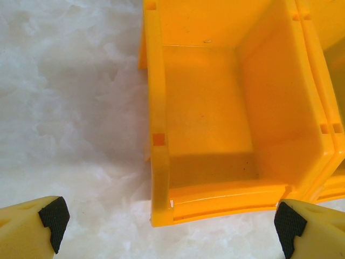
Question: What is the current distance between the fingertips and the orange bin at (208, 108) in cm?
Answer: 14.0 cm.

